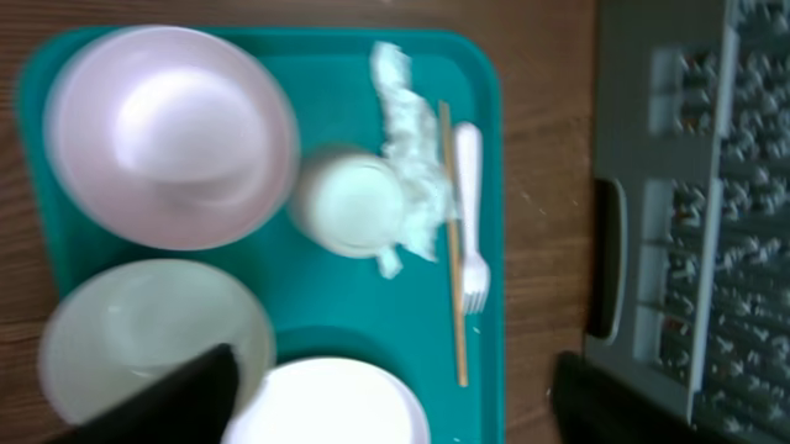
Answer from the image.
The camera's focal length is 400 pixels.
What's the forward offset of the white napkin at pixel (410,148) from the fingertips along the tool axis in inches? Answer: 8.1
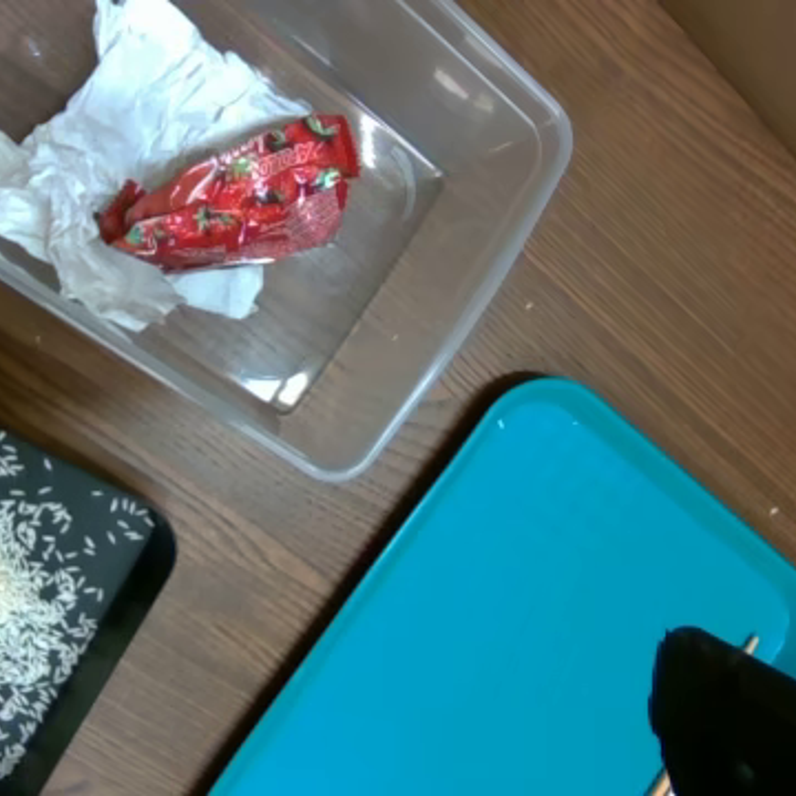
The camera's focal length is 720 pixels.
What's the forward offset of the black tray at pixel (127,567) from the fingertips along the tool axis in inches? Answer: 8.7
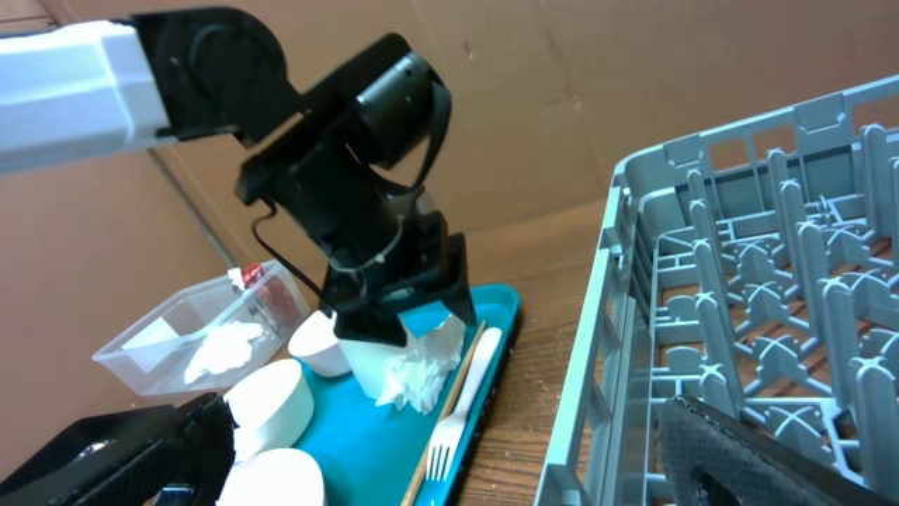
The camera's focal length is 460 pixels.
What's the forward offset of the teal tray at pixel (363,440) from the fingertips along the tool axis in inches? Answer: 8.7
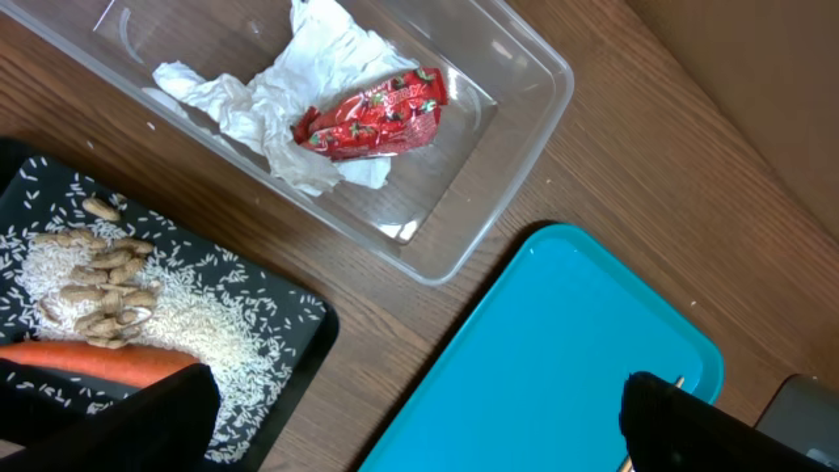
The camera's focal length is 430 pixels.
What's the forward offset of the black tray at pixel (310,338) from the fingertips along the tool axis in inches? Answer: 8.7
